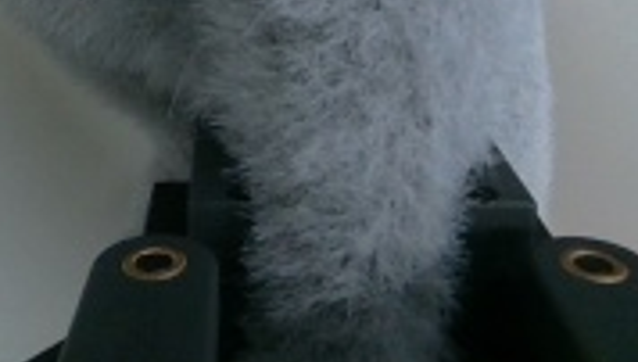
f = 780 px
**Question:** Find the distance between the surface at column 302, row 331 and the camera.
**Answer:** 3.3in

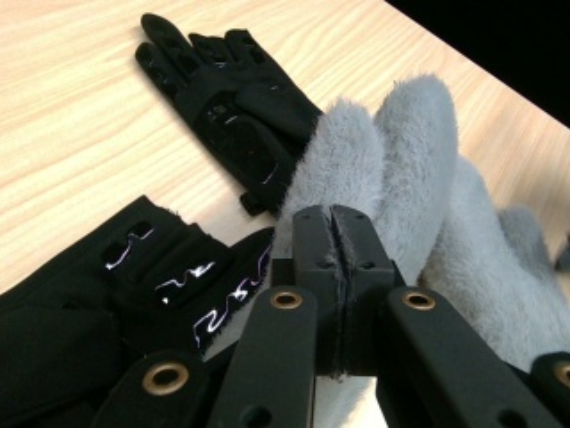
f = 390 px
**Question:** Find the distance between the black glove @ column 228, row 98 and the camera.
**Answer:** 10.4in

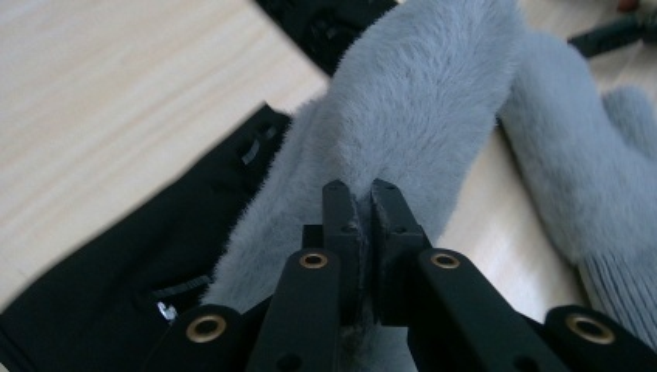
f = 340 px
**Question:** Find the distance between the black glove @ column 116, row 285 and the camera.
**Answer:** 6.4in

